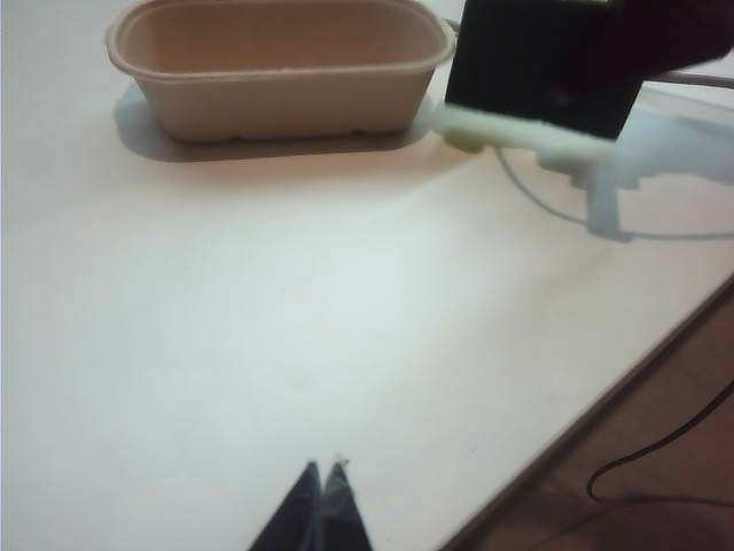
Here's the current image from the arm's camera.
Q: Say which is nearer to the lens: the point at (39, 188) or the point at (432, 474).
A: point at (432, 474)
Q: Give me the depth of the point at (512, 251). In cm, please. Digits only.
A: 25.4
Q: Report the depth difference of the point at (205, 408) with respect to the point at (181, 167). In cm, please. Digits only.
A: -9.5
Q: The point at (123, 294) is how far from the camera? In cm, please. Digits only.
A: 22.2
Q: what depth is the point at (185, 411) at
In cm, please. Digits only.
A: 18.8
